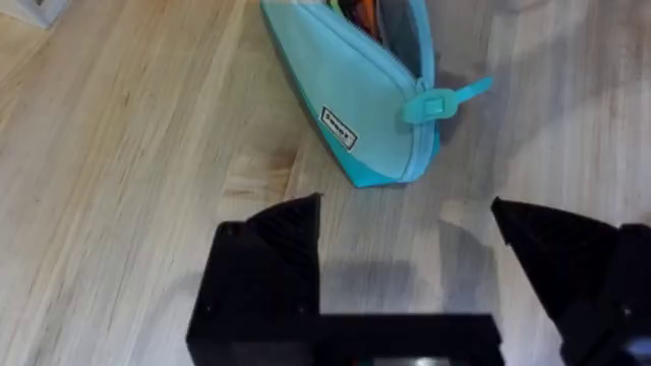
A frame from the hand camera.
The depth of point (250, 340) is 99 mm.
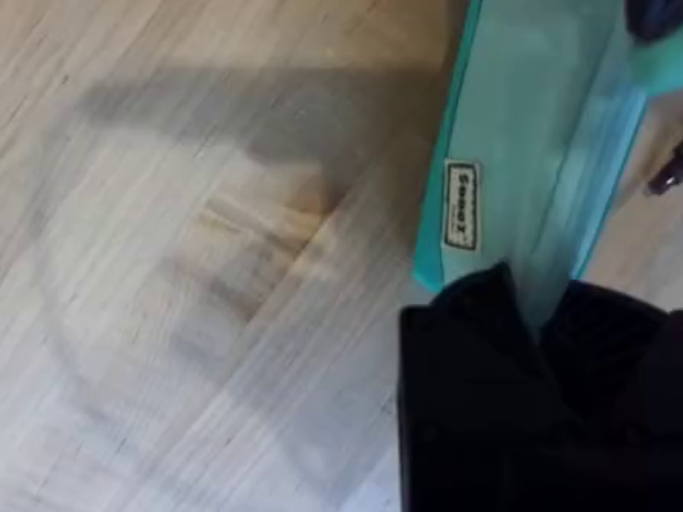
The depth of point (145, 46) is 238 mm.
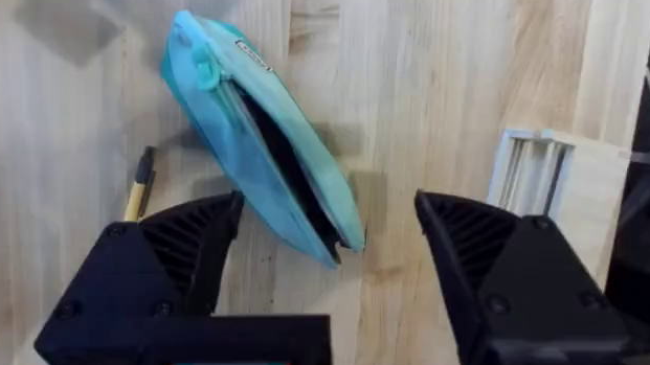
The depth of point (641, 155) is 1331 mm.
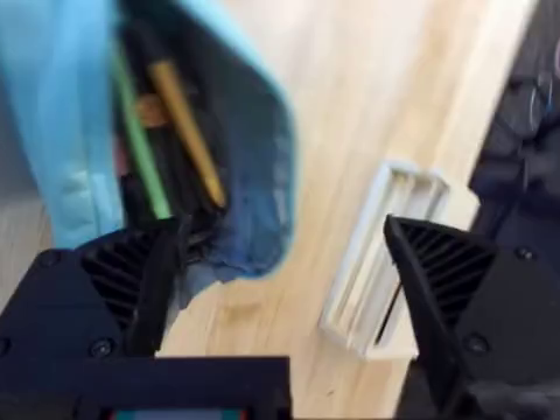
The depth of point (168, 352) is 327 mm.
